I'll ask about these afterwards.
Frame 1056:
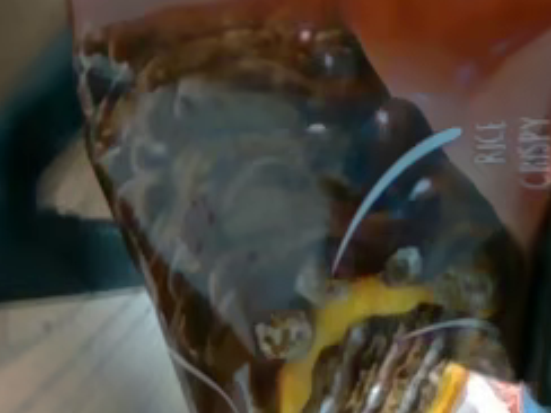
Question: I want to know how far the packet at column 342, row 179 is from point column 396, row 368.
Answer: 1.9 cm or so.

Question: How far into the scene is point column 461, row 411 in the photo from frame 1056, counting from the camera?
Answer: 7.0 cm or so.

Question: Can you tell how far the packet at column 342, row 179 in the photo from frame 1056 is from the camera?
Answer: Depth: 7.0 cm.

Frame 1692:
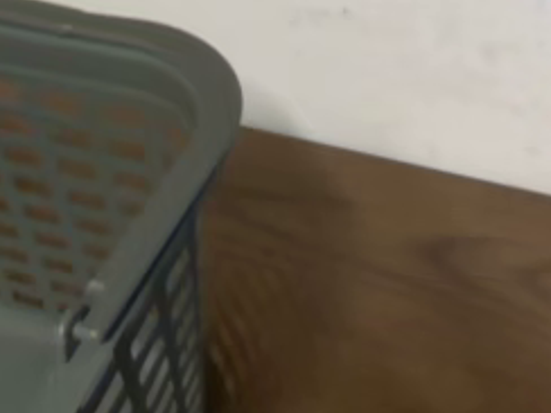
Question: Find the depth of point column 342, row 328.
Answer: Roughly 57.1 cm.

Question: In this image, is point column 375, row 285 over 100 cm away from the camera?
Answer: No.

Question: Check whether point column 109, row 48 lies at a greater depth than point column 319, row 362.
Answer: No.

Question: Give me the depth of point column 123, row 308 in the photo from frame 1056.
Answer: 51.3 cm.

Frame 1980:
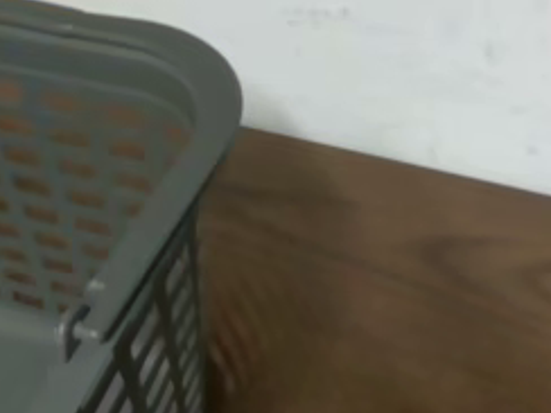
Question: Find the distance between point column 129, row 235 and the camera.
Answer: 28.2 cm.

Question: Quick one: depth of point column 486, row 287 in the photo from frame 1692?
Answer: Roughly 59.0 cm.

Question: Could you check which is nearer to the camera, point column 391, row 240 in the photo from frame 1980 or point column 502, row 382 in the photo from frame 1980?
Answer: Point column 502, row 382 in the photo from frame 1980 is nearer.

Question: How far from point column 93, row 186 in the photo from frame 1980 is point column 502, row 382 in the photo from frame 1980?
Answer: Around 32.1 cm, point to point.

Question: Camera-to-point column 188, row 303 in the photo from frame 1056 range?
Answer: Maybe 7.3 cm.

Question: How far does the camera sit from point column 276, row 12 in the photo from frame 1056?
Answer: It's about 7.0 cm away.

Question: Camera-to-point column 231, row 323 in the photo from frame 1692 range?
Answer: 57.9 cm or so.

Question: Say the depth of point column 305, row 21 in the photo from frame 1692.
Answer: The camera is 63.6 cm from point column 305, row 21 in the photo from frame 1692.

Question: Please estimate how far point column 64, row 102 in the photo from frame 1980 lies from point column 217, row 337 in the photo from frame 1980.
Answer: Somewhere around 23.6 cm.

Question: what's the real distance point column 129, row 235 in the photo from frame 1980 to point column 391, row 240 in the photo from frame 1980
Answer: roughly 38.2 cm

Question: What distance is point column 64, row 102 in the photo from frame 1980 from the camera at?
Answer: It's roughly 40.7 cm from the lens.

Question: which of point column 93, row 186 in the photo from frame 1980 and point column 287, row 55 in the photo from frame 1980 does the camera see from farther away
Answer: Point column 287, row 55 in the photo from frame 1980 is deeper.

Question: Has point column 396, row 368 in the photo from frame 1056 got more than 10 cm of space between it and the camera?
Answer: No.

